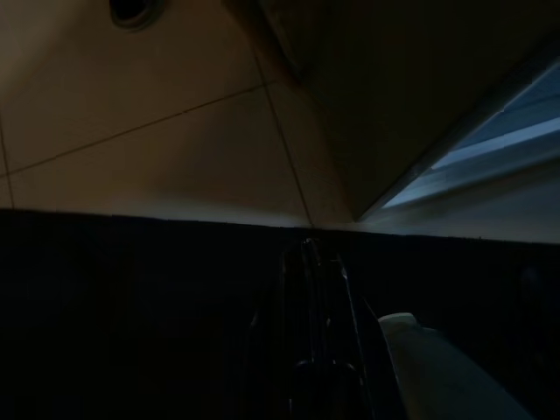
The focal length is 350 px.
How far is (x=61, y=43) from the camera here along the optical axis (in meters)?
0.83

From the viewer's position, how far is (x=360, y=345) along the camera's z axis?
0.07 metres

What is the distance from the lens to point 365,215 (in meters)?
0.57

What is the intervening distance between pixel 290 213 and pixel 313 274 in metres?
0.57

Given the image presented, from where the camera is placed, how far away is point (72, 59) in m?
0.82

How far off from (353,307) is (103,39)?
0.97 metres

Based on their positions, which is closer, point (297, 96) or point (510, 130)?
point (510, 130)

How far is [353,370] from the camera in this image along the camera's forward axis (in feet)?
0.22

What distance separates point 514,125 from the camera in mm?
352

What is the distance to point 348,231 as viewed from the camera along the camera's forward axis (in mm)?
641

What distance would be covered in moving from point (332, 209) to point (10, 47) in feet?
2.91

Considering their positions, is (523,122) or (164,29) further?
(164,29)

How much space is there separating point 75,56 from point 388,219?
32.26 inches

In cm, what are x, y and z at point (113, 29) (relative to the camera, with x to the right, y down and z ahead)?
(-40.8, -43.7, 81.7)

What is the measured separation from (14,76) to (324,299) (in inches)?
41.97

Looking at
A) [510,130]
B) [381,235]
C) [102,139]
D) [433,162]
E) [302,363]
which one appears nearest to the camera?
[302,363]

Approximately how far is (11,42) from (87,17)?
0.665 ft

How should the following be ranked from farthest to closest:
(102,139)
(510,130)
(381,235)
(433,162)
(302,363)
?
(102,139) → (381,235) → (510,130) → (433,162) → (302,363)

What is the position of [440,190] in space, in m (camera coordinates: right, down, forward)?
(0.255, -0.034, 0.558)

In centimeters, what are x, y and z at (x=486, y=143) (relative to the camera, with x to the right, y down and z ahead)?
(20.6, -6.8, 34.8)

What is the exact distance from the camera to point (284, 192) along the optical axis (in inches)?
26.34

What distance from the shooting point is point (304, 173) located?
2.202ft
